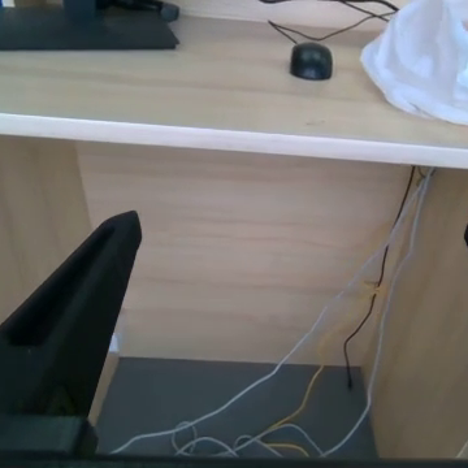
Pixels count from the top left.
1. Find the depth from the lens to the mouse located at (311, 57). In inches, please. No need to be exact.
Close to 20 inches.
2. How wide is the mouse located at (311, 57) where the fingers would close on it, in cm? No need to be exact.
Around 5 centimeters, I'd say.
